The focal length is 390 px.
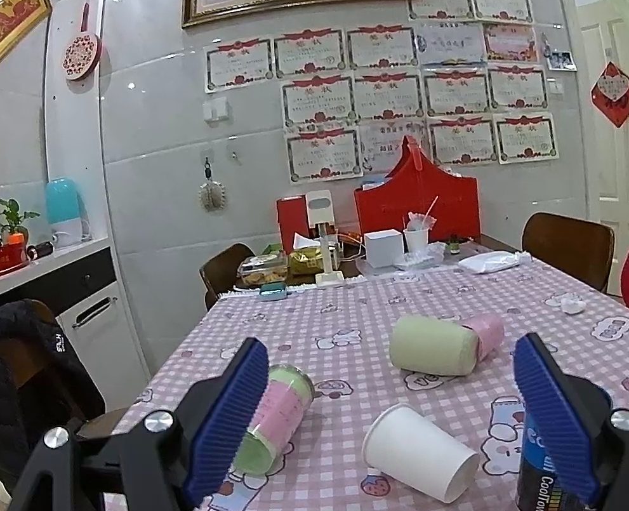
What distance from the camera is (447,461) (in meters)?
0.273

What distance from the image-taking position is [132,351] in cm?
160.9

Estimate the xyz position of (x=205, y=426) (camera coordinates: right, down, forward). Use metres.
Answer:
(-0.026, 0.039, 0.082)

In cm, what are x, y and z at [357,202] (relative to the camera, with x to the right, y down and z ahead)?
(14.2, -17.8, 130.9)

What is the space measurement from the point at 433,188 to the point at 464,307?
0.623 meters

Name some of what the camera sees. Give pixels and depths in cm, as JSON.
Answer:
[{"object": "pink cup", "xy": [488, 332], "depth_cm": 49.0}, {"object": "white paper cup", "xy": [419, 452], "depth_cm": 29.0}, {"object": "pink-and-green cup", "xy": [275, 418], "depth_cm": 37.8}, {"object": "pale green cup", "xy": [434, 346], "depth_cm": 47.0}]

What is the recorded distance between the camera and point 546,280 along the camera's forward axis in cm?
74.5

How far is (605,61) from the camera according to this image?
5.562 ft

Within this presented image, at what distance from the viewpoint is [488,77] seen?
52.14 inches

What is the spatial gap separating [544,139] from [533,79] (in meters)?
0.263

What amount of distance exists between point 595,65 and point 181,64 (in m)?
2.362

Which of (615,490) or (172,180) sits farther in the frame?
(172,180)

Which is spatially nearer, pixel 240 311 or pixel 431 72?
pixel 240 311

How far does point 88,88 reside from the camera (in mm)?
1414

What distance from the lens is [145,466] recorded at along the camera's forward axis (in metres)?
0.067

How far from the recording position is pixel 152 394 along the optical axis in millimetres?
550

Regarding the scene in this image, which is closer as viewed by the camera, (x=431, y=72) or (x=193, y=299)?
(x=431, y=72)

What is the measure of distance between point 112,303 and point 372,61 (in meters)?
1.444
